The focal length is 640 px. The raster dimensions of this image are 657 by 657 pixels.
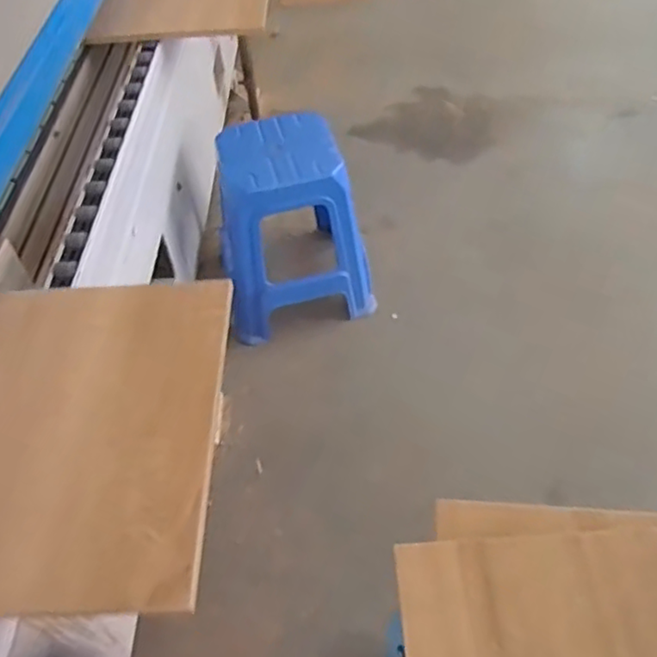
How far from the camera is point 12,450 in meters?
0.566

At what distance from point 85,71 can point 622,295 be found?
1.410 m

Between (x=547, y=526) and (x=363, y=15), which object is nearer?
(x=547, y=526)

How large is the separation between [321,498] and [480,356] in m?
0.575

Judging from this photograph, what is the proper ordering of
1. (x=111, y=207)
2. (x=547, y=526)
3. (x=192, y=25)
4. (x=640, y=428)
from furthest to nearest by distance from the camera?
(x=640, y=428), (x=192, y=25), (x=111, y=207), (x=547, y=526)

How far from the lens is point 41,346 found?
63.2 cm

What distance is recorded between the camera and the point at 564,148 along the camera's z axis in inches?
81.42

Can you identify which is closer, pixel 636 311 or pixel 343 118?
pixel 636 311

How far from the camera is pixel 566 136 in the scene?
2101 mm

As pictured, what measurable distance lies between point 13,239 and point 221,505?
78.3 cm

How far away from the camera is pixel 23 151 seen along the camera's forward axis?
2.773 ft

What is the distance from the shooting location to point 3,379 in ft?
2.003

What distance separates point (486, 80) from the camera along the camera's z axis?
7.490ft

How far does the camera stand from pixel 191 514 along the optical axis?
0.519 meters

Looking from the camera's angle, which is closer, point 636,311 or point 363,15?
point 636,311

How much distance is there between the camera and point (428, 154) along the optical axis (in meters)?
2.067

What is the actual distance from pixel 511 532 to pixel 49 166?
78.1cm

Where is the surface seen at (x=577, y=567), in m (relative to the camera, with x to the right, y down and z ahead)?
(0.235, 0.224, 0.610)

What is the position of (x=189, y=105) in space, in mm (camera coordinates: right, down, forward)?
(-367, -595, 1668)

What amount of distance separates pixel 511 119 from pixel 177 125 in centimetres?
119.9

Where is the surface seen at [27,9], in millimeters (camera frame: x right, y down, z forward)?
(-440, -468, 913)

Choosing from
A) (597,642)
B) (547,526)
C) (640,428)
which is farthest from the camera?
(640,428)

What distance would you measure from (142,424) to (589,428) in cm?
132.2
